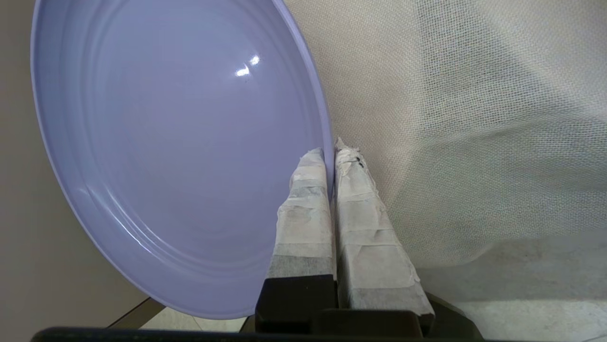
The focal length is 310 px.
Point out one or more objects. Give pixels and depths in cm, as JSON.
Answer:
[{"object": "plate", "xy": [166, 156], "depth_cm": 20.1}]

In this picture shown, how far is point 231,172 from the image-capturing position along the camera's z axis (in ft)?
0.612

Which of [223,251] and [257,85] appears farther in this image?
[223,251]

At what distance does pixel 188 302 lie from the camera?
192 millimetres

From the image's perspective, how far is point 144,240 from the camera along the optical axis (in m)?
0.214

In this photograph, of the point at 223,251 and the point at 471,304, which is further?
the point at 471,304

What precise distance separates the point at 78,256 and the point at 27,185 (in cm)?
6.0

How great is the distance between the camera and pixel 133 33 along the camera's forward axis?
0.179m

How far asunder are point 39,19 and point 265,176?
15.3 cm

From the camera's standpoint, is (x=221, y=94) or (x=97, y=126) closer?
(x=221, y=94)

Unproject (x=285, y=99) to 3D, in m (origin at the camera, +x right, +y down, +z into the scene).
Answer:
(-0.010, -0.037, 0.155)

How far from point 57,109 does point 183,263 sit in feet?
0.420

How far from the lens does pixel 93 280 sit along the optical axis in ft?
0.753

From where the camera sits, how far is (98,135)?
0.207 meters

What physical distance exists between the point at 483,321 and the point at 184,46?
2.356ft

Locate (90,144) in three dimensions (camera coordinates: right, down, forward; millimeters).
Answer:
(-148, -19, 208)

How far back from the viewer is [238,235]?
0.194 meters

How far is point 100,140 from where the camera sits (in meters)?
0.208
